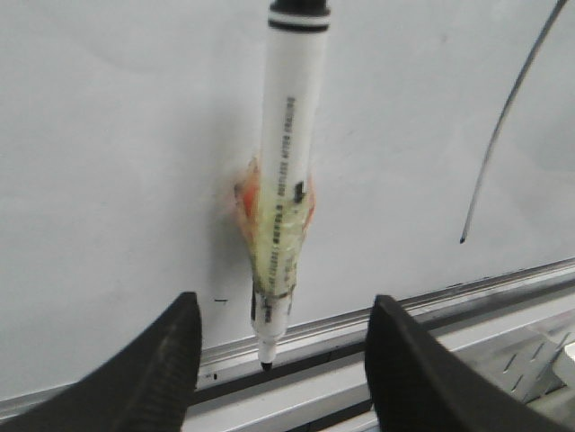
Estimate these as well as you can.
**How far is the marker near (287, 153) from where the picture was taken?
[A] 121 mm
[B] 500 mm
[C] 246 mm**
[A] 121 mm

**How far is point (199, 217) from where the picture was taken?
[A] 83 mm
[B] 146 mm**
[B] 146 mm

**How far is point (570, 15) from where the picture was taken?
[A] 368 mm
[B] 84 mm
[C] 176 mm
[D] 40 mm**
[C] 176 mm

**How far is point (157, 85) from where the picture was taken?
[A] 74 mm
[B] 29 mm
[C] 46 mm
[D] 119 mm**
[D] 119 mm

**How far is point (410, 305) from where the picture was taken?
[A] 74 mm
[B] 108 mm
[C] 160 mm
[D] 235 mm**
[D] 235 mm

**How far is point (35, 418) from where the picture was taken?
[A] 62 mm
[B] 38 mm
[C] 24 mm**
[A] 62 mm

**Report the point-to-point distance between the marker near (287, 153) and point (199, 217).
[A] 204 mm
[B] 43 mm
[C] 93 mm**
[B] 43 mm

